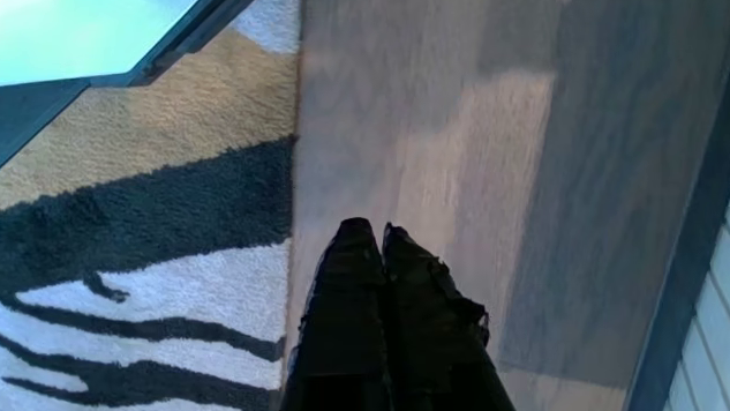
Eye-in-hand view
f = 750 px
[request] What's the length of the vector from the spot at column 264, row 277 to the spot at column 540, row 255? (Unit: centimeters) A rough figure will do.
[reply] 24
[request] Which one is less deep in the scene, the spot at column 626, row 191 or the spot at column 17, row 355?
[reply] spot at column 626, row 191
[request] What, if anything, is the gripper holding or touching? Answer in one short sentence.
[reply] The gripper does not appear to be holding anything.
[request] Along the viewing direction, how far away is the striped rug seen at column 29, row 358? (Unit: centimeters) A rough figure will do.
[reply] 73
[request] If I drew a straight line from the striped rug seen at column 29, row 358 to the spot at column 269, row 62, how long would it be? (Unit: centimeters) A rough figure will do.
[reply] 40
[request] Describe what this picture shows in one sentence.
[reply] A black two-fingered gripper points down over a wood-look floor, with a tan, black and white patterned rug on the left and part of a glossy-topped dark object at the upper left.
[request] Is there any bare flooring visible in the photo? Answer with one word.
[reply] Yes
